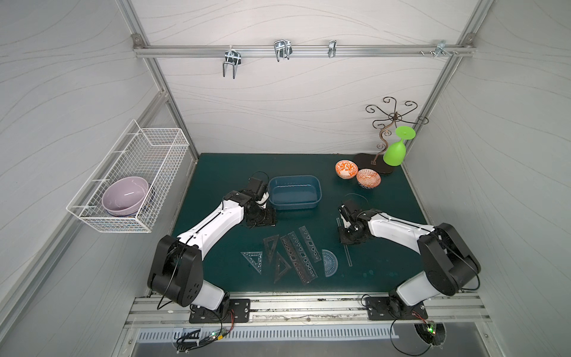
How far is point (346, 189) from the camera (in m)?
1.116
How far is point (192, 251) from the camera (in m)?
0.437
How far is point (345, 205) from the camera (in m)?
0.756
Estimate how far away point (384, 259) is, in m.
0.869
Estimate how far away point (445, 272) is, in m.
0.447
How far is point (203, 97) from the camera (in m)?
0.990
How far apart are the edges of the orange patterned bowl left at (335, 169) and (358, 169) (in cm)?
12.0
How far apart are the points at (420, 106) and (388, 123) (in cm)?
21.7
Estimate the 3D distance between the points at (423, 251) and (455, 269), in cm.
6.5
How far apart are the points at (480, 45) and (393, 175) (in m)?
0.614
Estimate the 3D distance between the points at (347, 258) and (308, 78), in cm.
76.4
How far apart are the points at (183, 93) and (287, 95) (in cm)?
46.7
